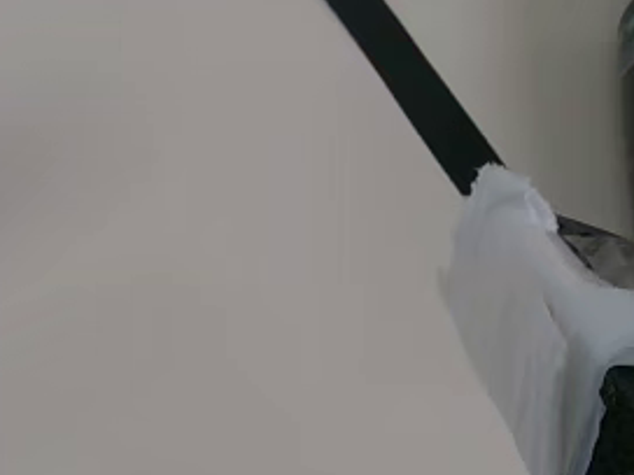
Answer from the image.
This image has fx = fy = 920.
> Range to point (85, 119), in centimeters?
~36.7 centimeters
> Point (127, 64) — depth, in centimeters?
~37.1 centimeters
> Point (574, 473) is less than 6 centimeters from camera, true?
No
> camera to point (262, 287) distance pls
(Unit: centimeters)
~35.1 centimeters
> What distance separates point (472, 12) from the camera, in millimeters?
~366 millimeters
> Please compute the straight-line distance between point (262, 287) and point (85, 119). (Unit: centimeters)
~10.1 centimeters
